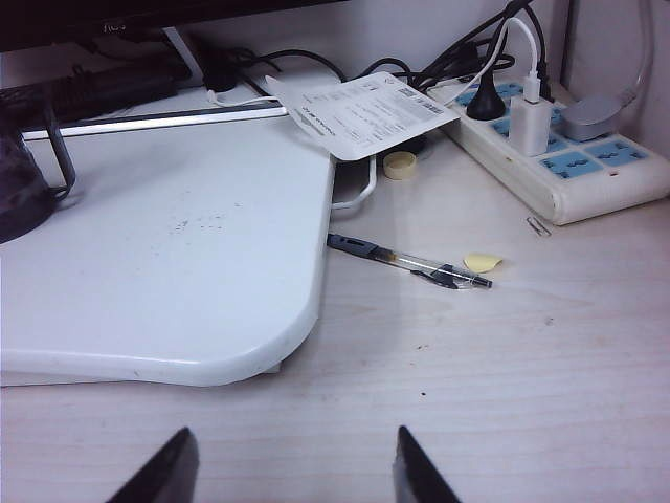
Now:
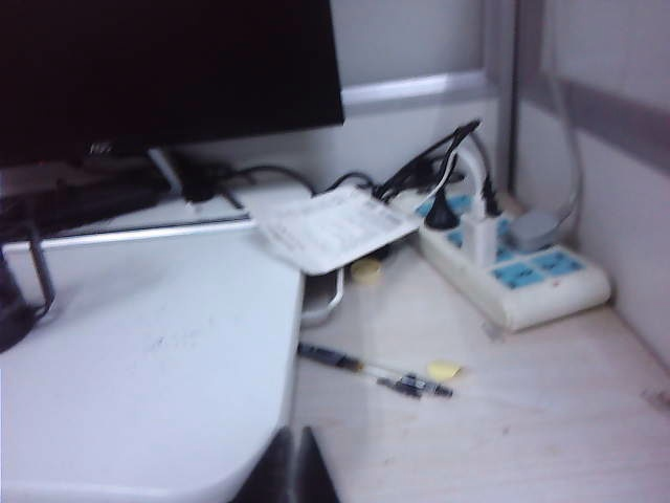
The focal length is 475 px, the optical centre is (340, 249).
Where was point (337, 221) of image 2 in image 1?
[370, 108]
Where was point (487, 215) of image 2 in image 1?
[541, 98]
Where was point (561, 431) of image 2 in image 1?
[610, 323]
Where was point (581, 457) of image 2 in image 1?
[631, 349]
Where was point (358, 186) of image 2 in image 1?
[393, 74]
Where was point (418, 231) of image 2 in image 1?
[459, 119]
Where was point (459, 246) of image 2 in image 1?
[505, 136]
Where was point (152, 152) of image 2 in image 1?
[167, 32]
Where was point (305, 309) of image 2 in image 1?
[335, 200]
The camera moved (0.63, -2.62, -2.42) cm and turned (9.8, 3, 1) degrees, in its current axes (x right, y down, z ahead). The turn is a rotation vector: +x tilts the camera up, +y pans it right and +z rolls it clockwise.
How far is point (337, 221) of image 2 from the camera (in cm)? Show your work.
Same point in image 1: (370, 108)
Lens distortion: small
Corrected for the turn = (370, 108) rotated by (-9.8, -3, -1) degrees = (343, 193)
Shift in y = 193 - 221 = -28 px
Pixels from centre = 193 - 249 = -56 px
Depth = (focal length * move down - pixels from centre * move ahead) / shift = (475 * (-2.62) - (-56) * (-2.42)) / (-28) = (-1244.5 - 135.52) / (-28) = -1380.02 / (-28) = 49.3 cm
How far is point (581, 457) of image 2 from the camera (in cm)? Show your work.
Same point in image 1: (631, 349)
Lens distortion: small
Corrected for the turn = (631, 349) rotated by (-9.8, -3, -1) degrees = (614, 428)
Shift in x = 614 - 581 = 33 px
Pixels from centre = 614 - 340 = 274 px
Depth = (focal length * move right - pixels from centre * move ahead) / shift = (475 * 0.63 - 274 * (-2.42)) / 33 = (299.25 - (-663.08)) / 33 = 962.33 / 33 = 29.2 cm
